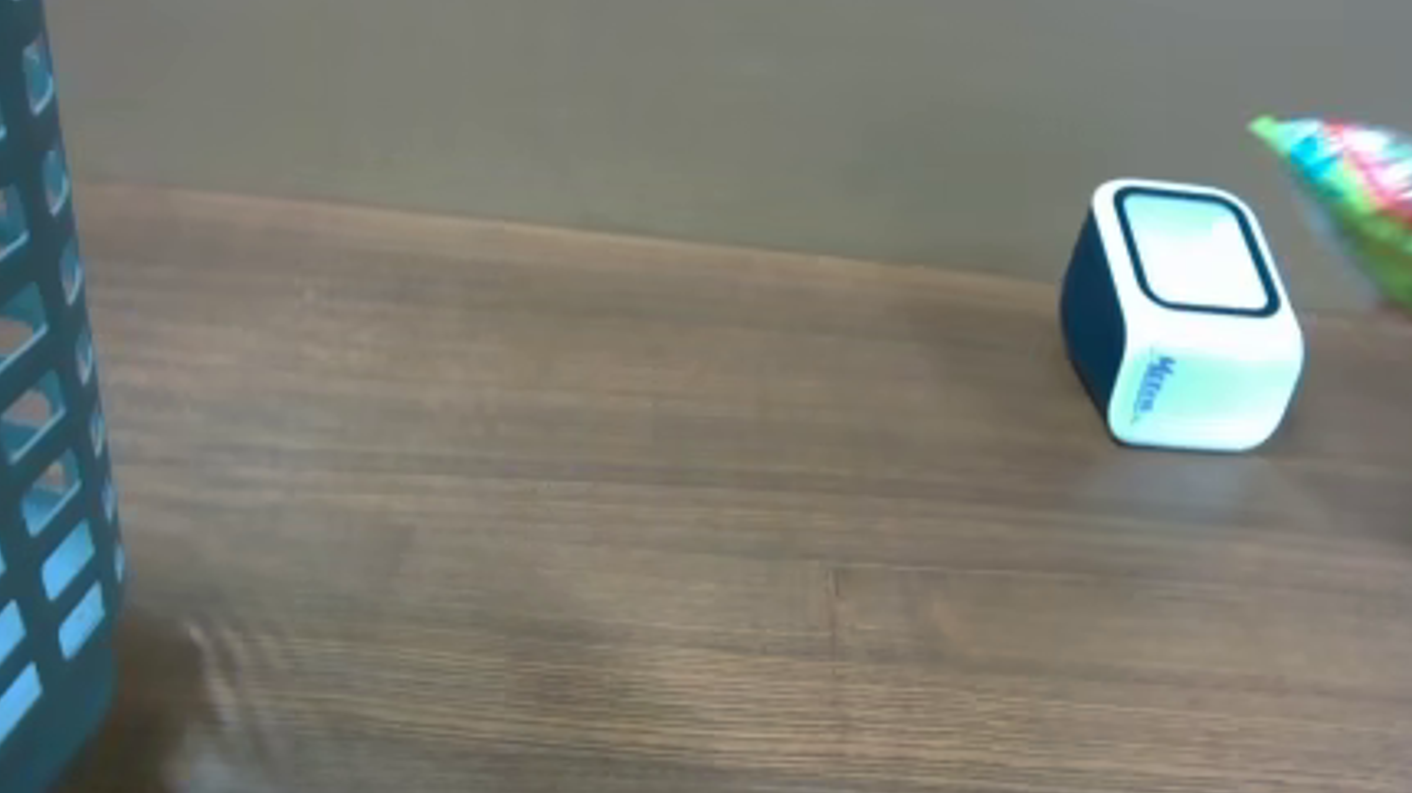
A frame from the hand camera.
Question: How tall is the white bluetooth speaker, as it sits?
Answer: 8.4 cm

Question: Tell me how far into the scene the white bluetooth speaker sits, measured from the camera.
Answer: 48.3 cm

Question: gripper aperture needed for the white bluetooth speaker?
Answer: 10.6 cm

